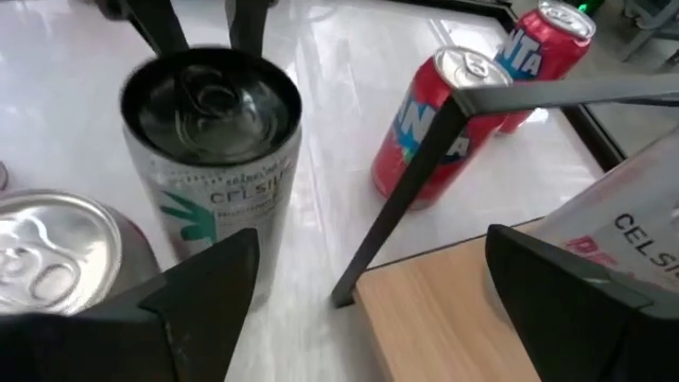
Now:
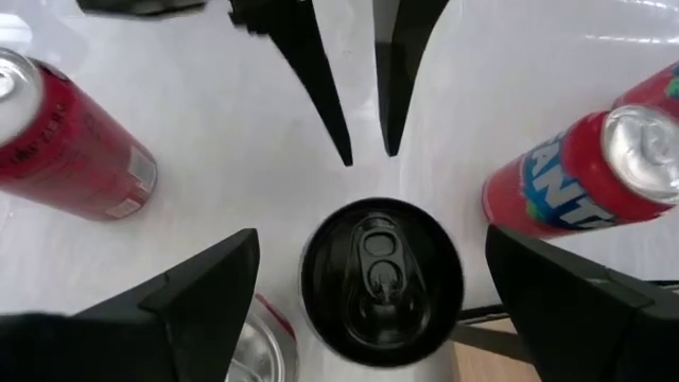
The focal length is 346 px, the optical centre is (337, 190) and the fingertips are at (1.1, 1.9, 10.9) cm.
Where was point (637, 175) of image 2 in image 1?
[467, 83]
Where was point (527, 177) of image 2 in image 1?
[397, 129]
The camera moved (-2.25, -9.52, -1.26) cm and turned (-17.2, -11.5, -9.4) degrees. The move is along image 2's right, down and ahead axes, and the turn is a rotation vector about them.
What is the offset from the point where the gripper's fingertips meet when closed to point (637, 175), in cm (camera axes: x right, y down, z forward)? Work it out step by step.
In image 1: (467, 83)
Lens distortion: small
Corrected for the turn = (467, 83) rotated by (17.2, 11.5, 9.4) degrees = (615, -31)
Disparity in y = -31 − 175 = -206 px
Pixels from centre = -31 − 190 = -221 px
Depth = (focal length × move down − pixels from centre × move ahead) ÷ disparity = (346 × (-9.52) − (-221) × (-1.26)) ÷ (-206) = (-3293.92 − 278.46) ÷ (-206) = -3572.38 ÷ (-206) = 17.3 cm
Right of the camera ≈ 15.2 cm
Down from the camera ≈ -0.7 cm
From the fingertips = (right, down, depth) − fingertips = (15.2, -0.7, 17.3) − (1.1, 1.9, 10.9) = (14.1, -2.6, 6.4) cm
Between the fingers? no
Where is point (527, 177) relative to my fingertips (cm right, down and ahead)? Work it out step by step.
In image 1: (397, 129)
Lens distortion: small
Corrected for the turn = (397, 129) rotated by (17.2, 11.5, 9.4) degrees = (504, 24)
Disparity in y = 24 − 177 = -153 px
Pixels from centre = 24 − 190 = -166 px
Depth = (focal length × move down − pixels from centre × move ahead) ÷ disparity = (346 × (-9.52) − (-166) × (-1.26)) ÷ (-153) = (-3293.92 − 209.16) ÷ (-153) = -3503.08 ÷ (-153) = 22.9 cm
Right of the camera = (x − centre x) × depth ÷ focal length = (527 − 337) × 22.9 ÷ 346 = 12.6 cm
Down from the camera = (y − centre y) × depth ÷ focal length = (177 − 190) × 22.9 ÷ 346 = -0.9 cm
From the fingertips = (right, down, depth) − fingertips = (12.6, -0.9, 22.9) − (1.1, 1.9, 10.9) = (11.5, -2.8, 12.0) cm
Between the fingers? no
